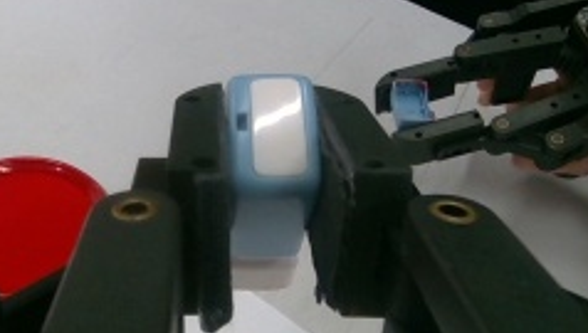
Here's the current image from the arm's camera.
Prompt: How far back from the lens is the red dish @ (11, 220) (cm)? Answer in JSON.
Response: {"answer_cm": 21}

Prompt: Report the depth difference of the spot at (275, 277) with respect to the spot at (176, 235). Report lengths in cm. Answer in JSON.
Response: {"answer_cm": 5}

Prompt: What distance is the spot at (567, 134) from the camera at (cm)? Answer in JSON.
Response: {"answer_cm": 24}

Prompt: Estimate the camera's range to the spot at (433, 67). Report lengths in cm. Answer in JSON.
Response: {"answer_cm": 28}

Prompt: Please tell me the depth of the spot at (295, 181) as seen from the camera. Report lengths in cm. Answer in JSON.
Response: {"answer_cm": 10}

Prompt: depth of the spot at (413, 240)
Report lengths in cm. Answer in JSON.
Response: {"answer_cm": 8}

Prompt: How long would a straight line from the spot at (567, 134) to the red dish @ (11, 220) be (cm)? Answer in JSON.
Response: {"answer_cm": 24}

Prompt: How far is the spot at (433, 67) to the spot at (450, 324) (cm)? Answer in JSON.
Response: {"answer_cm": 23}

